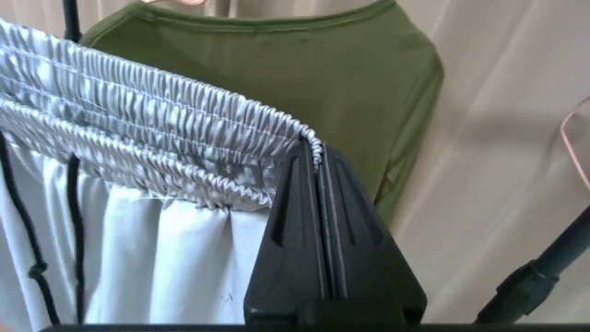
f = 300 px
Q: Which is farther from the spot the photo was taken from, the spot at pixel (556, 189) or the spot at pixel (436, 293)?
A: spot at pixel (436, 293)
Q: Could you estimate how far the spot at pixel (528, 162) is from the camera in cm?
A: 48.5
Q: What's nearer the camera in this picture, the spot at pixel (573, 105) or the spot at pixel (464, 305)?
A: spot at pixel (573, 105)
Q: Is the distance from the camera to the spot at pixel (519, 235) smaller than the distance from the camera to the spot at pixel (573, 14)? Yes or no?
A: no
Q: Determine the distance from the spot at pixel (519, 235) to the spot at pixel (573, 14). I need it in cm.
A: 38.1
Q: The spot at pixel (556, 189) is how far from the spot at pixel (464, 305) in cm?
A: 34.9
